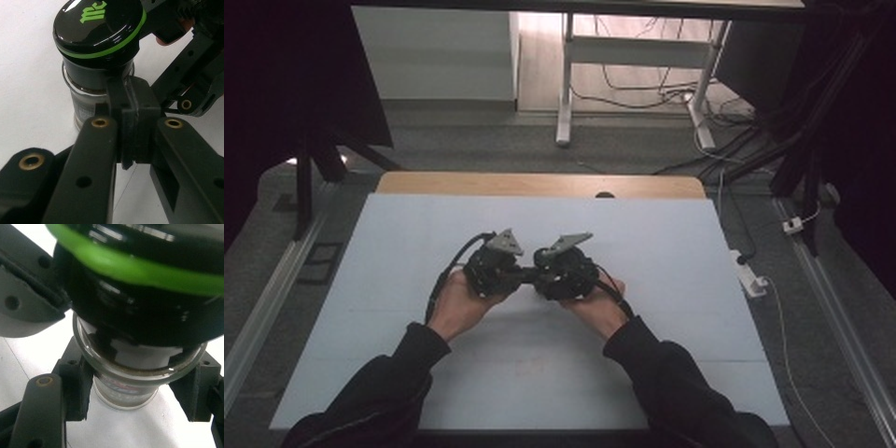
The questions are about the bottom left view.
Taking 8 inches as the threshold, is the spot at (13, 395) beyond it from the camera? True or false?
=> false
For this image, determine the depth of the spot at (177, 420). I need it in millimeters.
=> 122 millimeters
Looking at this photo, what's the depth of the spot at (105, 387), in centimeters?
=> 8.3 centimeters
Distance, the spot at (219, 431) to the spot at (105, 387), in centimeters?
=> 4.3 centimeters
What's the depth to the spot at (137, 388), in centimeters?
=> 7.2 centimeters
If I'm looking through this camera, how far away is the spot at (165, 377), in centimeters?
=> 6.4 centimeters
